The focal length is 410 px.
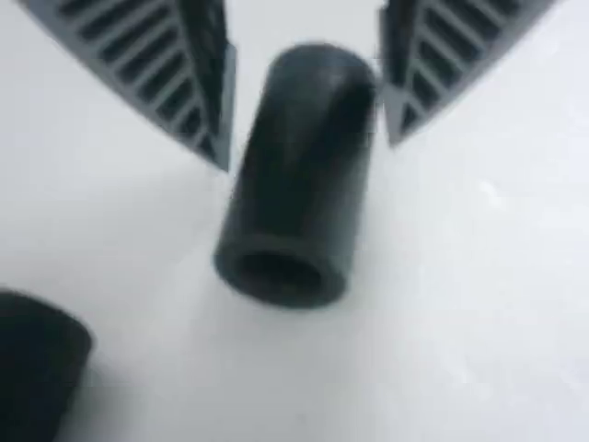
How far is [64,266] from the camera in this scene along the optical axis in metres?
0.154

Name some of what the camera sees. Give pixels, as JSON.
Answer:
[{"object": "black sleeve", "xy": [300, 174]}]

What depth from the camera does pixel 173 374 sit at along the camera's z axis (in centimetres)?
18.1

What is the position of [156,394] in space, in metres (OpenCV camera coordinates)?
(-0.067, 0.078, 0.187)

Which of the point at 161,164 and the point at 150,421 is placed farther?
the point at 150,421

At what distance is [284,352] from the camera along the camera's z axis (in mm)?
171

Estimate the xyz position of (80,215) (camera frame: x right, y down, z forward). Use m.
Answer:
(-0.076, -0.002, 0.142)

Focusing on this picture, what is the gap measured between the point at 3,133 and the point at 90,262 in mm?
51

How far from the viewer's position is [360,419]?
7.43 inches

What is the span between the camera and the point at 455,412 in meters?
0.183

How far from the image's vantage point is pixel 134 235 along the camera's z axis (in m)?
0.144

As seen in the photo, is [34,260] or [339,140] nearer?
[339,140]

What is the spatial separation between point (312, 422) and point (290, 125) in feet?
0.494

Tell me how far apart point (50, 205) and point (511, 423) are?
20.4 cm

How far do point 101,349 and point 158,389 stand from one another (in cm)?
3.1

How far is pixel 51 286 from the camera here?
159mm

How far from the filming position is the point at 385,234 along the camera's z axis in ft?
0.461

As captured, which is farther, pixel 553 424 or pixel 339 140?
pixel 553 424
